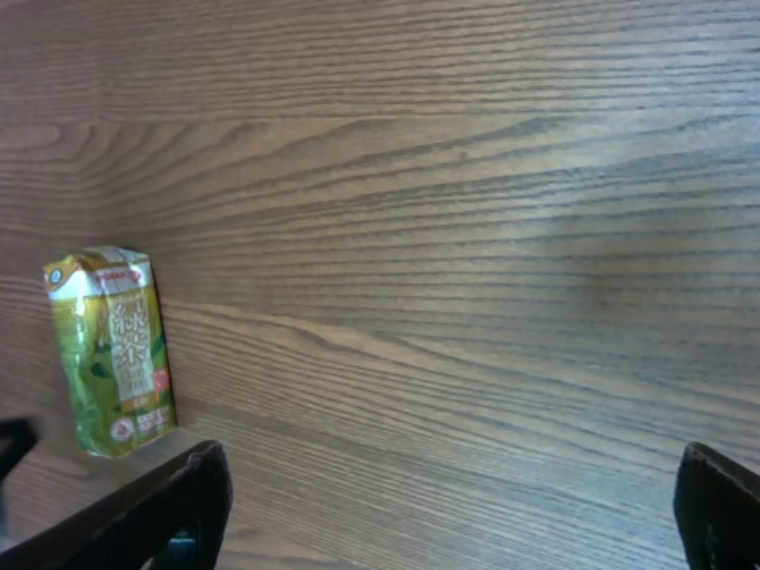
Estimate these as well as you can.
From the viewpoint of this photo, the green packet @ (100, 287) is 13 inches away.
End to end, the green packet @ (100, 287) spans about 5 inches.
